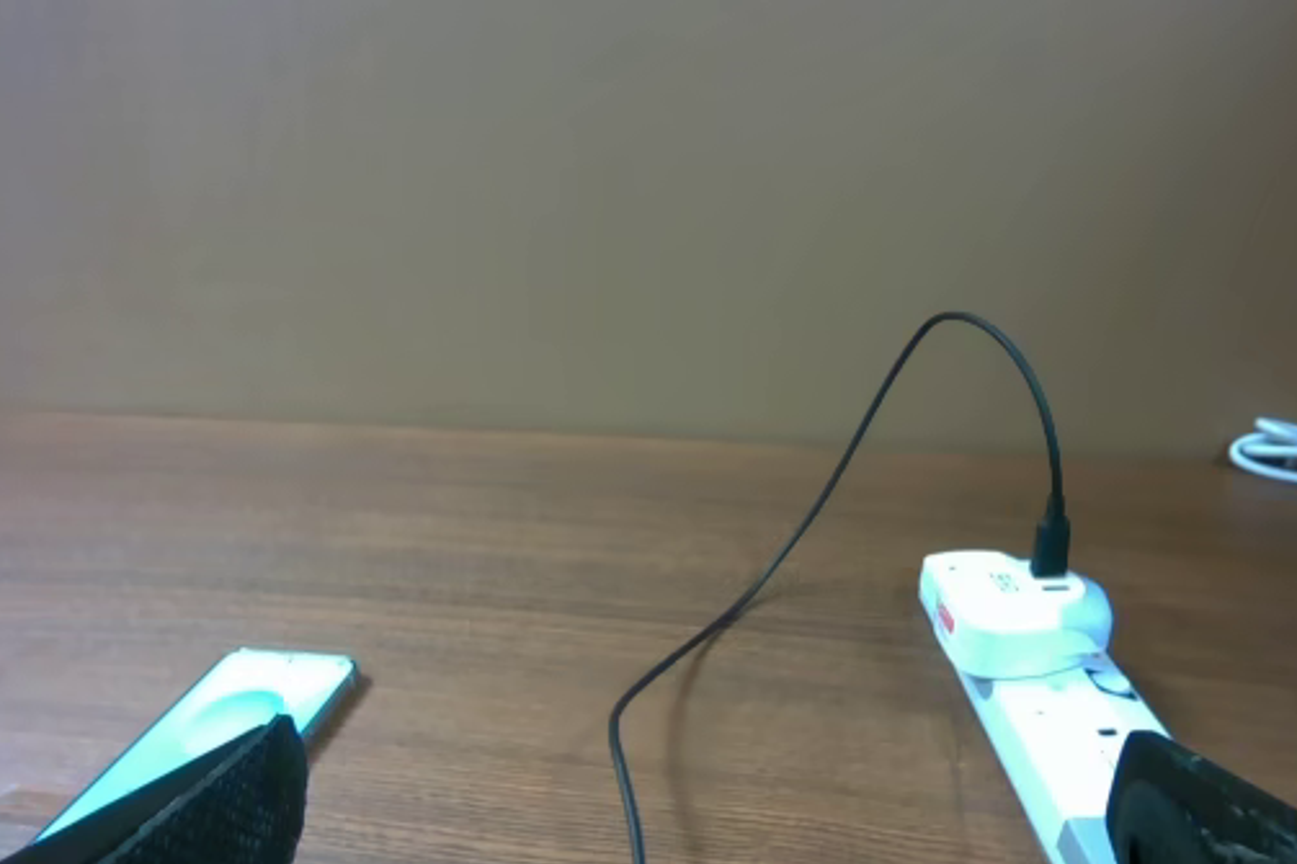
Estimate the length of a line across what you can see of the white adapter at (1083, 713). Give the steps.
Physical size ≈ 6.5 cm
Opposite edges: (998, 755), (1133, 689)
Size in the image = √((1133 - 998)² + (755 - 689)²) = 150 px
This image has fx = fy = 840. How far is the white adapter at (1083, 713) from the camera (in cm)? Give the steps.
Distance = focal length × physical size / size in the image = 840 × 6.5 / 150 = 36.4 cm
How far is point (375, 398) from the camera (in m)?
0.669
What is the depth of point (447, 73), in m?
0.558
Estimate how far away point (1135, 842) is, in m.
0.090
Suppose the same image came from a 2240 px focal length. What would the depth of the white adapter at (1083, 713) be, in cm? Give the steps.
Distance = focal length × physical size / size in the image = 2240 × 6.5 / 150 = 97.1 cm
